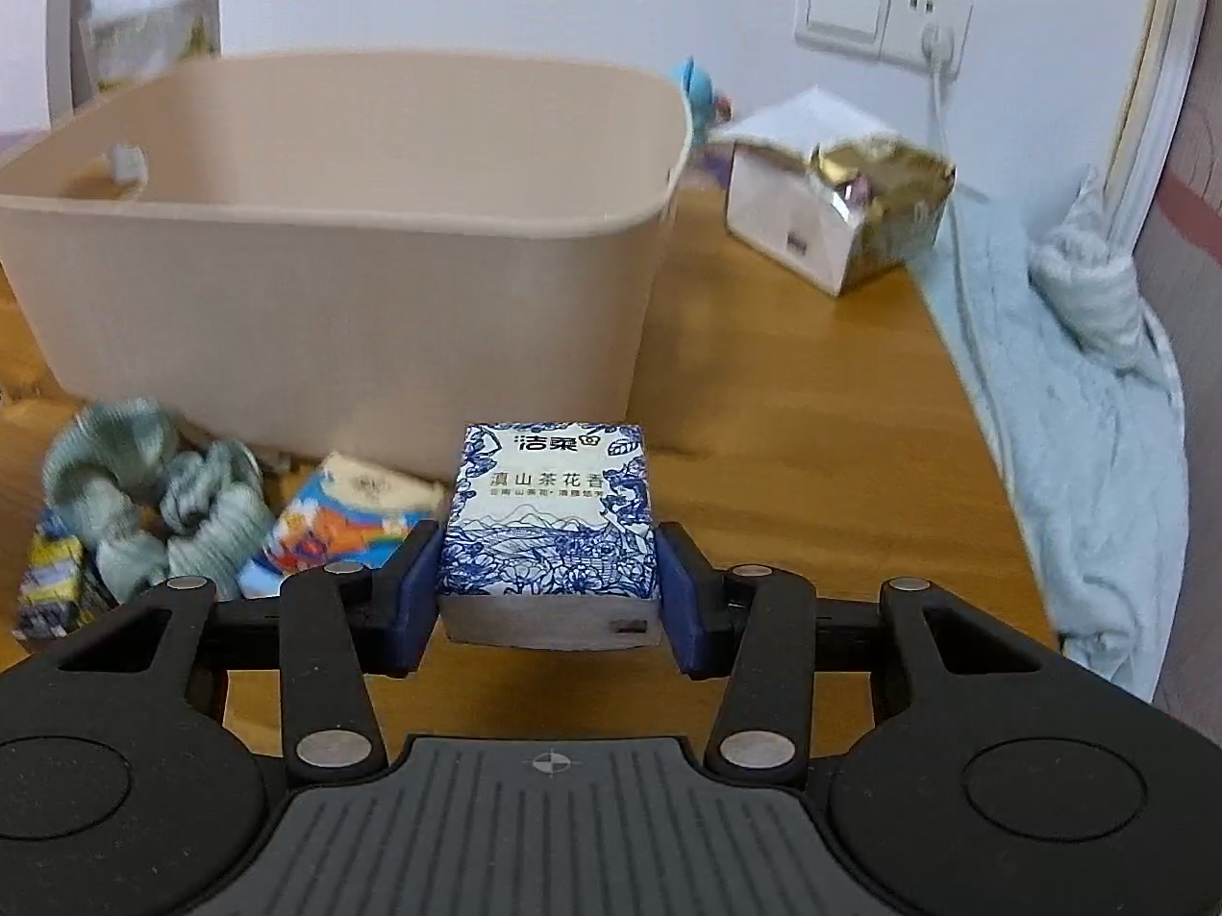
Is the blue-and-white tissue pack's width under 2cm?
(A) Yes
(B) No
B
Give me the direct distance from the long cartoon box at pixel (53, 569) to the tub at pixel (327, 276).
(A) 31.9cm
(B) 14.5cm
B
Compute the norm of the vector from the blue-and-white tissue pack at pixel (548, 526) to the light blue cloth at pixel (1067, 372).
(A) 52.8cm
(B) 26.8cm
A
